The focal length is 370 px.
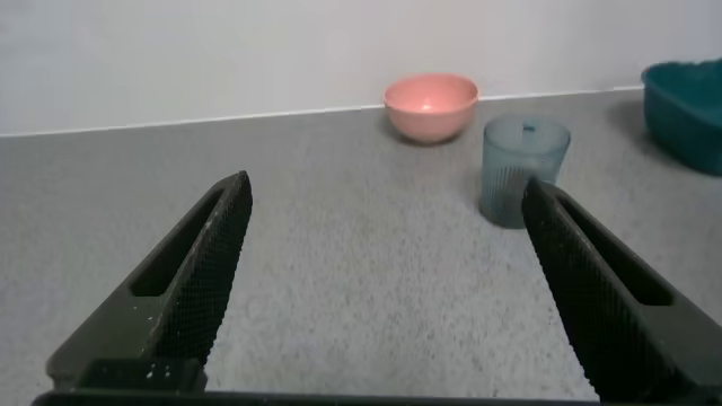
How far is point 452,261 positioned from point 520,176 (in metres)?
0.113

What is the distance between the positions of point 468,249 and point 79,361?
39.0 centimetres

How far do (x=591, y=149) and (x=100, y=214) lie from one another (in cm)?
72.6

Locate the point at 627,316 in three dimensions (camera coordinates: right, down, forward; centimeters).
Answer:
(5.5, 2.3, 7.3)

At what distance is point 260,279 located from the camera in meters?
0.407

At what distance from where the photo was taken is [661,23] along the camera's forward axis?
1.936ft

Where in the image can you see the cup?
(525, 171)

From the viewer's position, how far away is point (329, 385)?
30.9 cm

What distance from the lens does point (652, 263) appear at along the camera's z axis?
36.7 centimetres

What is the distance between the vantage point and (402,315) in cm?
35.4

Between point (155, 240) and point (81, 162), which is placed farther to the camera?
point (81, 162)

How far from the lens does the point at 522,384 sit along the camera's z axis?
293 mm

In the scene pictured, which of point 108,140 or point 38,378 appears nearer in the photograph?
point 38,378

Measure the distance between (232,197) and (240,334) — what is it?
0.965ft

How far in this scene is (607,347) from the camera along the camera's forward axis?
0.078 m

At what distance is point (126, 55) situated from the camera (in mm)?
684

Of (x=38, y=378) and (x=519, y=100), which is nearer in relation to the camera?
(x=38, y=378)

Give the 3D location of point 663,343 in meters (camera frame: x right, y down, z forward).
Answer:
(0.056, 0.026, 0.066)
